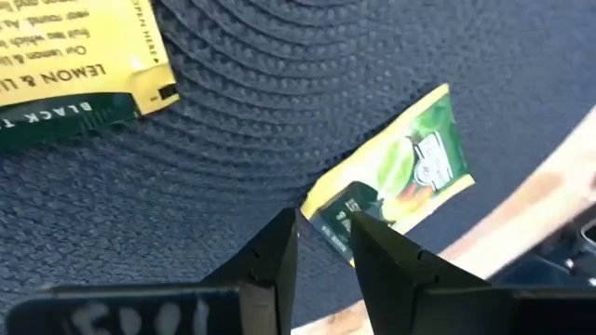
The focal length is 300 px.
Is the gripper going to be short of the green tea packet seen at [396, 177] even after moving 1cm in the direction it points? Yes
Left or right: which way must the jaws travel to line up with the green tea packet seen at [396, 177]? Right
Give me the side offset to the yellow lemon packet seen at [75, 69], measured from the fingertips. Left by 6.2cm
